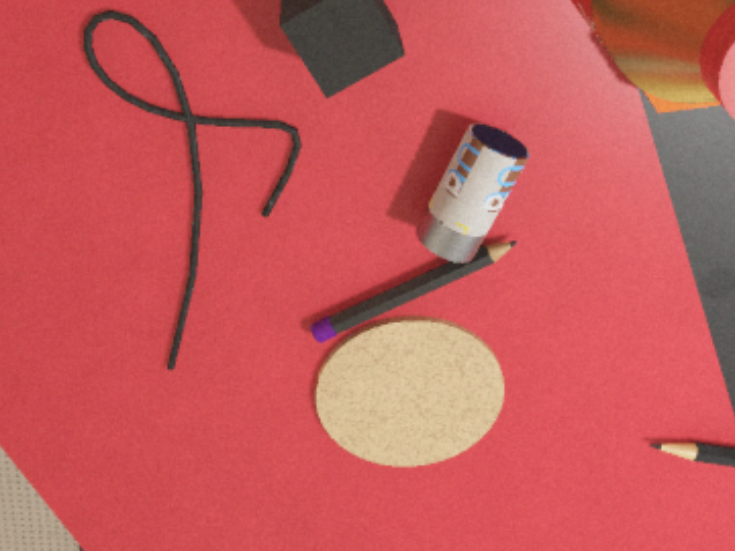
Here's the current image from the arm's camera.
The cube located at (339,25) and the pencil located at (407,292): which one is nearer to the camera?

The cube.

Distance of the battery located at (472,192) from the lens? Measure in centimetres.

39.6 cm.

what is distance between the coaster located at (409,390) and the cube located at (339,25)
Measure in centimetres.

19.0 cm.

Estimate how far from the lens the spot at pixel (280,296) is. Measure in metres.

0.448 m.

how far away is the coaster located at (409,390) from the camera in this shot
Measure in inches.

18.8 in.

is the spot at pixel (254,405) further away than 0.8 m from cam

No.

